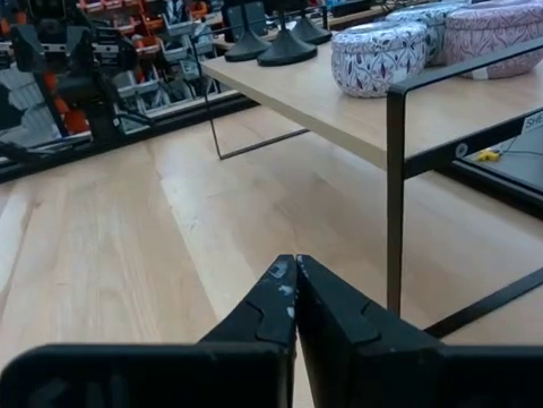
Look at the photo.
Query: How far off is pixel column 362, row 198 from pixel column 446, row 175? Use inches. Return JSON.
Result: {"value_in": 3.8}
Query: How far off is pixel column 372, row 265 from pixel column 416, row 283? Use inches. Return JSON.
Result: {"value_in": 1.4}
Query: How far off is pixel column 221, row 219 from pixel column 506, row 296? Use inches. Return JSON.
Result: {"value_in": 9.8}
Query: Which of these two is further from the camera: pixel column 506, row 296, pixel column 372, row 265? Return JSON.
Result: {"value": "pixel column 372, row 265"}
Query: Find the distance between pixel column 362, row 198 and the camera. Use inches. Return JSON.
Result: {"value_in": 14.6}
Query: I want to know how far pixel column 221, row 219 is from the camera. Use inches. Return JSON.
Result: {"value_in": 14.8}
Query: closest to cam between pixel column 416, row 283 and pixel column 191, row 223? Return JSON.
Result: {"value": "pixel column 416, row 283"}
